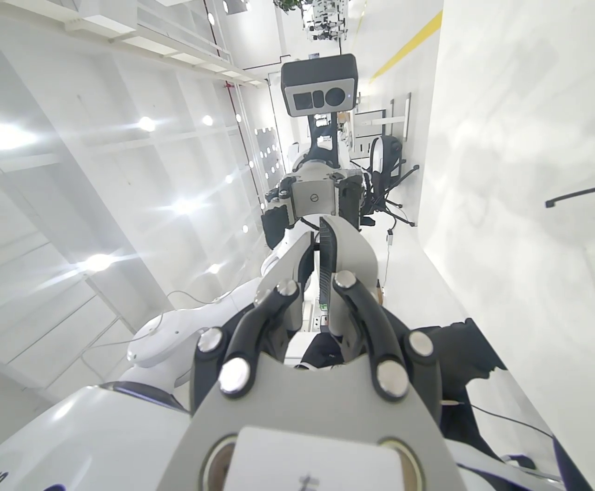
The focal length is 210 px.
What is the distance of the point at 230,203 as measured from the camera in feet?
19.329

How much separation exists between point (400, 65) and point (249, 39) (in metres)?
5.088

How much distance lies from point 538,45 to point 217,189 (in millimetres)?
6090

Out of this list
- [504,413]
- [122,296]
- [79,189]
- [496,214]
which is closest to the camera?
[496,214]

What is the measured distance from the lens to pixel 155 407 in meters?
0.305

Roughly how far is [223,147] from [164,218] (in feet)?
8.466

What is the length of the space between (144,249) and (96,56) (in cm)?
341.2

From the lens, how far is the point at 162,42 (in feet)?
13.320

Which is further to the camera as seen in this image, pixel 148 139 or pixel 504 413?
pixel 148 139

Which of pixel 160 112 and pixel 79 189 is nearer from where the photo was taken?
pixel 79 189

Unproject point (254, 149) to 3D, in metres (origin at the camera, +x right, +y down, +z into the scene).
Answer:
(-1.988, -2.589, 6.669)

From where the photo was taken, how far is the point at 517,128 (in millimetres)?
203

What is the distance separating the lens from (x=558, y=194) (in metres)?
0.168

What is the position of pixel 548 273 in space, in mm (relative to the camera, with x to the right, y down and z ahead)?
(202, 38, 180)

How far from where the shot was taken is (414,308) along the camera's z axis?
2589mm

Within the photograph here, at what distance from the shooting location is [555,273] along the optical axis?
0.173 meters

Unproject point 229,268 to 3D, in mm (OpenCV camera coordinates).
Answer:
(-2374, 1087, 5689)

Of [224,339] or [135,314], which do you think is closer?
[224,339]

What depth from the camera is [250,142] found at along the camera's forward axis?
6611 mm

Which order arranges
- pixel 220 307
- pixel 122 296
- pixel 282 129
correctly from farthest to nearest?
1. pixel 282 129
2. pixel 122 296
3. pixel 220 307

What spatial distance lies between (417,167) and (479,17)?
2190 millimetres

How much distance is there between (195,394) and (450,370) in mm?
901

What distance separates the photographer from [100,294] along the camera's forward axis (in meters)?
3.434
